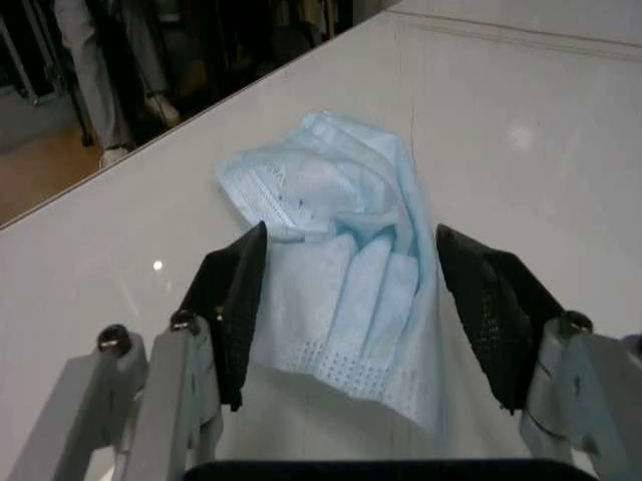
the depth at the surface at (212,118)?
~0.23 m.

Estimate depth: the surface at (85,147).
~1.79 m.

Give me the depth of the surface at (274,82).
~0.26 m.

